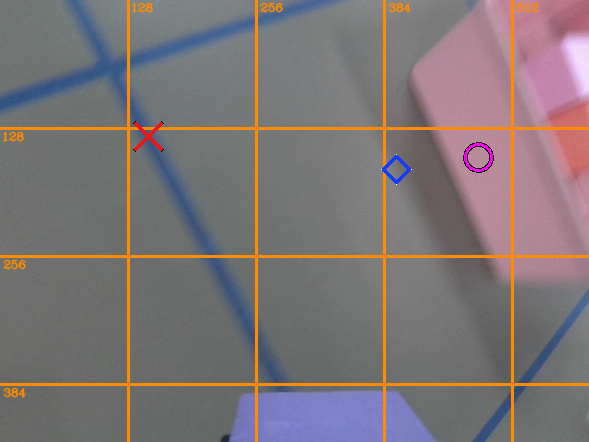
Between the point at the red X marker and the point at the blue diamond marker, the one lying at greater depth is the point at the blue diamond marker.
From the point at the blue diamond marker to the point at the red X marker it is 197 mm.
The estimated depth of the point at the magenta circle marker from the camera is 361 mm.
